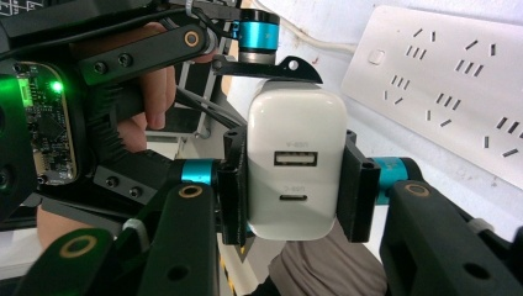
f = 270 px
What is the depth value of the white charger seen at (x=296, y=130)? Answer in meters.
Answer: 0.089 m
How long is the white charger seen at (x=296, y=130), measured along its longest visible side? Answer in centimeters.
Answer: 5.7 cm
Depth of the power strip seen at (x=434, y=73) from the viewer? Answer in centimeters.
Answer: 20.4 cm
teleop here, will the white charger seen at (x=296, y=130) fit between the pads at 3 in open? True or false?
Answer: true
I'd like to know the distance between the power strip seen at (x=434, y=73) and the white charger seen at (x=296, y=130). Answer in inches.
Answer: 6.9 in
